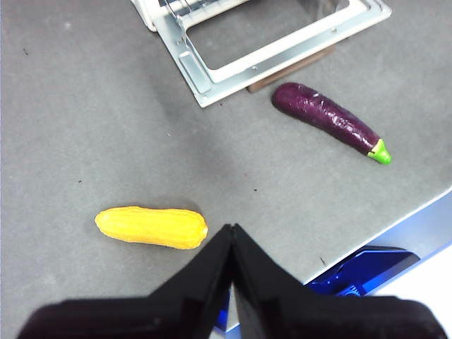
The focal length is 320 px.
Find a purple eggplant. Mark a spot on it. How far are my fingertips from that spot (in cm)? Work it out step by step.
Where the fingertips would meet: at (233, 247), depth ≈ 12.3 cm
Purple eggplant: at (300, 102), depth ≈ 41.7 cm
Forward = object depth − fingertip depth = 41.7 − 12.3 = 29.4 cm
Right of the fingertips ≈ 8.9 cm
Down from the fingertips ≈ -11.8 cm
Distance = √(forward² + right² + down²) = √(29.4² + 8.9² + (-11.8)²) = 32.9 cm
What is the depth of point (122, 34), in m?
0.507
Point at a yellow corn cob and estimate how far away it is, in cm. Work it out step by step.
Location: (178, 229)
Edge pixels: (94, 220), (206, 231)
Span in the image = √((206 − 94)² + (231 − 220)²) = 113 px
Real span ≈ 13.4 cm
Distance from the camera = focal length × real span ÷ span in the image = 320 × 13.4 ÷ 113 = 37.9 cm
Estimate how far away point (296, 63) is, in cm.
46.5
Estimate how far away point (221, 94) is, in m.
0.403
